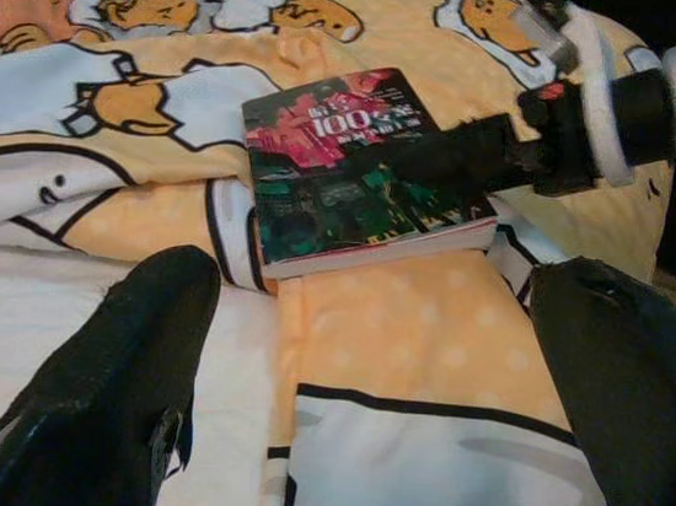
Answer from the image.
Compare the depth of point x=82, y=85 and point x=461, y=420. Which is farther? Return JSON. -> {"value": "point x=82, y=85"}
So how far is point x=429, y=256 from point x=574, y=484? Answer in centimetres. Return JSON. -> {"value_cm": 13.4}
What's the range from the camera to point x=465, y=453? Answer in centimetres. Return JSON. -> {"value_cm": 24.1}
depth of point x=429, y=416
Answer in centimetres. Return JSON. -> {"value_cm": 24.5}
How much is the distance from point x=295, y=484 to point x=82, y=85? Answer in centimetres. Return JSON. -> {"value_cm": 33.2}
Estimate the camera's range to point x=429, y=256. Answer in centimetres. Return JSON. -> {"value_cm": 28.9}
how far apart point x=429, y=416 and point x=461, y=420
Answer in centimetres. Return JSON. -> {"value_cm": 1.6}
